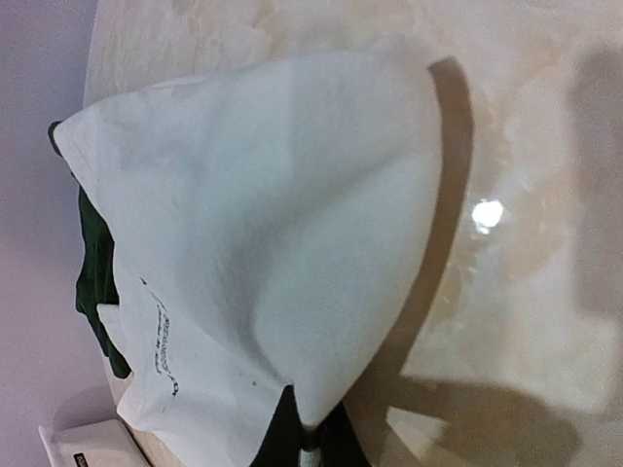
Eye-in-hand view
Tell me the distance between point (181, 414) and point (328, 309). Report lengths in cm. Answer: 15.4 cm
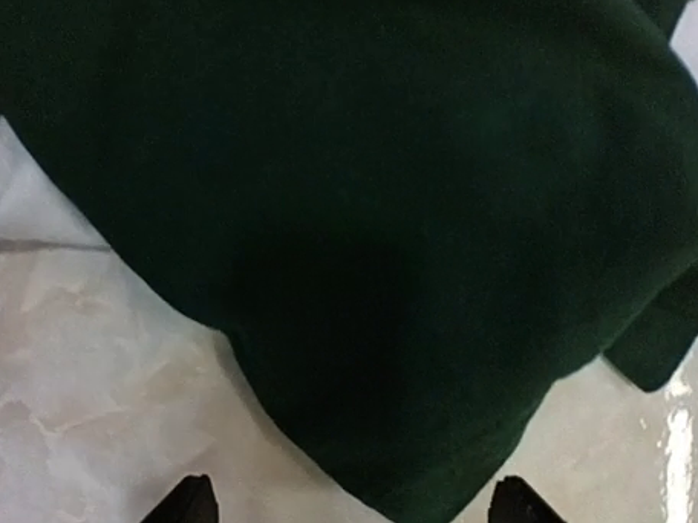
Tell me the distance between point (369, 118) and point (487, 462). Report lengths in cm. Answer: 8.7 cm
